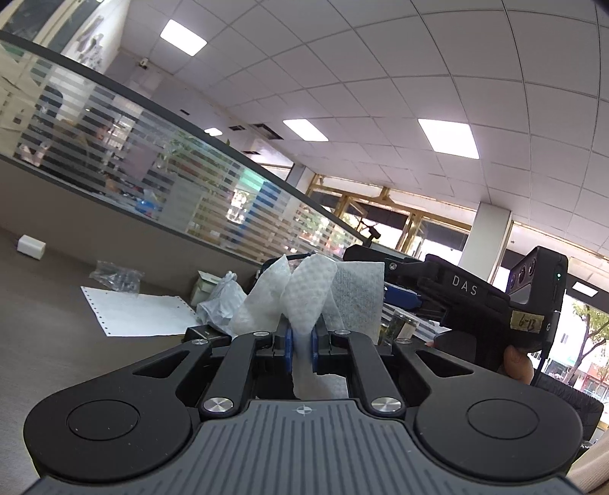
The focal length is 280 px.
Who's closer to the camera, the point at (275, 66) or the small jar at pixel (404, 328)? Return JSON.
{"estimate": "small jar at pixel (404, 328)"}

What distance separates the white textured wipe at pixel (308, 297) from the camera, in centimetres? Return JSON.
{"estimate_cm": 13}

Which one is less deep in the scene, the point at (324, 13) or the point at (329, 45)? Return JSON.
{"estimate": "point at (324, 13)"}

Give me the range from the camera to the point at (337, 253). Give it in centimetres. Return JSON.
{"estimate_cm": 90}

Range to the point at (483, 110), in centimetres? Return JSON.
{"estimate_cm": 173}

